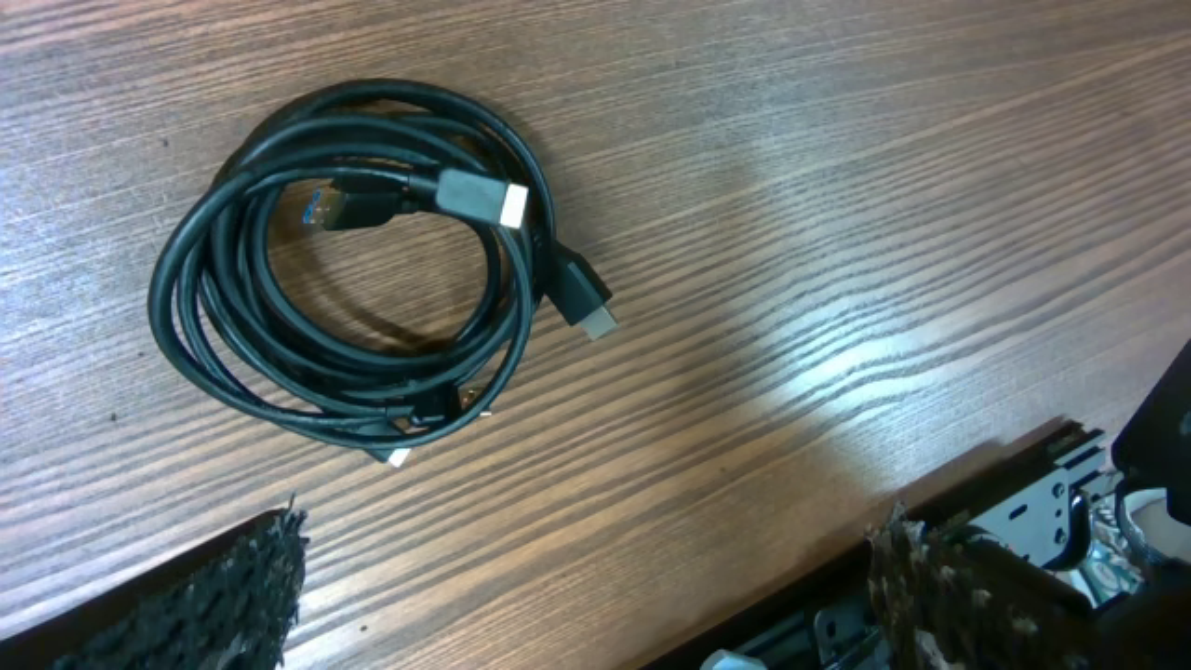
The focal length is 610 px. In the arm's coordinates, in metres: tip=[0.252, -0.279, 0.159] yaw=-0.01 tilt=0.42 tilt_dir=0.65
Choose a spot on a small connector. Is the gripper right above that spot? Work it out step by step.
Small connector: pixel (577, 291)
Spot straight below the gripper: (466, 349)
Error right in the picture ≈ 0.041 m
Error up in the picture ≈ 0.023 m
Picture right, in the arm's axes = (cos(yaw), sin(yaw)) = (cos(-0.01), sin(-0.01)) = (1.000, -0.010)
Picture up, in the arm's axes = (-sin(yaw), cos(yaw)) = (0.010, 1.000)
Move = error right × picture right + error up × picture up = 0.041 × (1.000, -0.010) + 0.023 × (0.010, 1.000) = (0.041, 0.023) m
New position = tip + move = (0.252, -0.279) + (0.041, 0.023) = (0.293, -0.256) m
Distance to move = √(0.041² + 0.023²) = 0.047 m
Lined up (within 0.02 m)? 0.047 ≥ 0.02, so no
